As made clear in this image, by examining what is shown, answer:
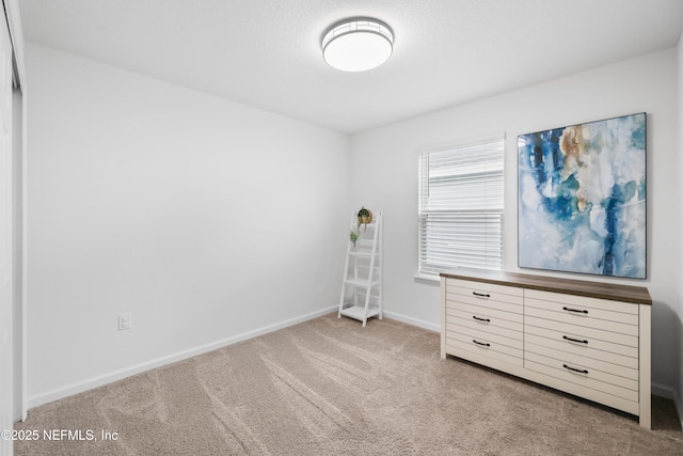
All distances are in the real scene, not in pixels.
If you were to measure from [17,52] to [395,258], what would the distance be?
343 cm

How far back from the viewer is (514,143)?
2902mm

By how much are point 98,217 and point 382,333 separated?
2720 mm

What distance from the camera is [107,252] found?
2410 mm

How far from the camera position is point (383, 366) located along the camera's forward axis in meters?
2.68

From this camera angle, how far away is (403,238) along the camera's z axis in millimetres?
3773

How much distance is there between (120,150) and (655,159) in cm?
386

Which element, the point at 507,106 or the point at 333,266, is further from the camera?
the point at 333,266

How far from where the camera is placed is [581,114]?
254 centimetres

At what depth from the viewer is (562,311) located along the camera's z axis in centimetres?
220

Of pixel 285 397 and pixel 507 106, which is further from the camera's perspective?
pixel 507 106

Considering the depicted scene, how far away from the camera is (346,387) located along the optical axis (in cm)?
236

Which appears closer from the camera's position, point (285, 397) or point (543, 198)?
point (285, 397)

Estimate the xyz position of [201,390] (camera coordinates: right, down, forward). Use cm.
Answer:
(-100, 116, 232)

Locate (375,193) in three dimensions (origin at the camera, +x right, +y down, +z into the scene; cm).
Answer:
(42, -43, 405)

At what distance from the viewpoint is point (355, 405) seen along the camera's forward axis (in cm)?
214

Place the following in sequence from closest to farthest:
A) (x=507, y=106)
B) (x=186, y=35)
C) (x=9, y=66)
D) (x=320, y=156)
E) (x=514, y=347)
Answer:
(x=9, y=66)
(x=186, y=35)
(x=514, y=347)
(x=507, y=106)
(x=320, y=156)

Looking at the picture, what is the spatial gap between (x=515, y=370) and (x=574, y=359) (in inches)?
16.1

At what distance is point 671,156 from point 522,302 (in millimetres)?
1383

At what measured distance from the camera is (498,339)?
8.22 feet

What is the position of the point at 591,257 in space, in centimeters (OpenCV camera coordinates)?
(190, 23, 247)

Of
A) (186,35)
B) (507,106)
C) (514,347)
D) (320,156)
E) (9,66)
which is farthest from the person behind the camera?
(320,156)

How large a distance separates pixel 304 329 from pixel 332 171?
195 centimetres
